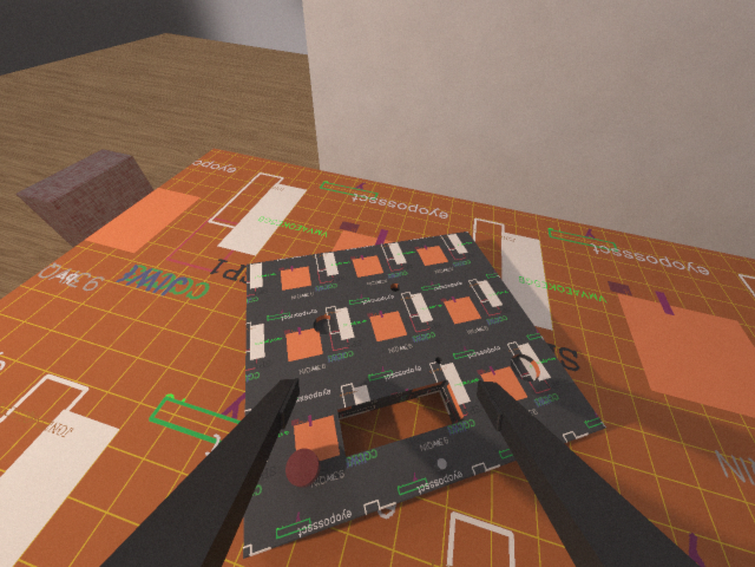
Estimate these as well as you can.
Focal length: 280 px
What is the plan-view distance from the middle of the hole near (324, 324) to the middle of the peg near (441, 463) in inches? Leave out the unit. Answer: 3.8
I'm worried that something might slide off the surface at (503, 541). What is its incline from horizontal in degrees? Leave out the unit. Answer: 0
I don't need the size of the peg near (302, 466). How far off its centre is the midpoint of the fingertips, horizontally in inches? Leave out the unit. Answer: 1.9
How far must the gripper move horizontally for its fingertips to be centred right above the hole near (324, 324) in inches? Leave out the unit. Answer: 2.3
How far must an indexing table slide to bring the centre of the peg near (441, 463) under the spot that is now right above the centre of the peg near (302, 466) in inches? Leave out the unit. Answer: 2.4
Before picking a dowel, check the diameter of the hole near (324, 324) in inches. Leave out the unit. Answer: 0.5
